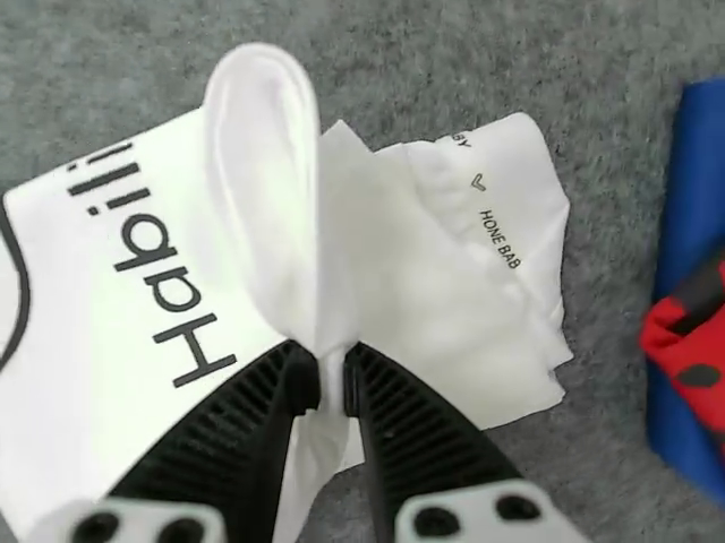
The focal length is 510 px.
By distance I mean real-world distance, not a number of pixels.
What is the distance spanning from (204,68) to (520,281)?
121mm

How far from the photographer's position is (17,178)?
162 millimetres

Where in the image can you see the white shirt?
(453, 294)

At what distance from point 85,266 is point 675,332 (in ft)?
0.590

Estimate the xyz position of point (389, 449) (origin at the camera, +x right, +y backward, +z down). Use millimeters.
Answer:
(7, -90, 32)

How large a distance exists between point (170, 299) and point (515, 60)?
0.452 feet

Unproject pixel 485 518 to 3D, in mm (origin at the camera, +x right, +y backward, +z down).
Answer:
(19, -73, 35)

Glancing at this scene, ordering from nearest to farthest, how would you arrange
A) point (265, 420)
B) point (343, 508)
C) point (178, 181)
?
point (265, 420), point (178, 181), point (343, 508)

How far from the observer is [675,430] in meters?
0.178

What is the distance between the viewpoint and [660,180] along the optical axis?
0.185m

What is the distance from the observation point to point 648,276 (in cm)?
18.9

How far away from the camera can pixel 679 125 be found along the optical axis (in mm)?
177

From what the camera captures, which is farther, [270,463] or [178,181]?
[178,181]

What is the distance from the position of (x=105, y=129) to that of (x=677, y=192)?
189mm

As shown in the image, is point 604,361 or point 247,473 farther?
point 604,361

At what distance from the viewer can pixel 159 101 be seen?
16.5 centimetres

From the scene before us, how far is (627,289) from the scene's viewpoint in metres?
0.188

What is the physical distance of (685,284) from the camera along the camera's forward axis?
0.162 meters
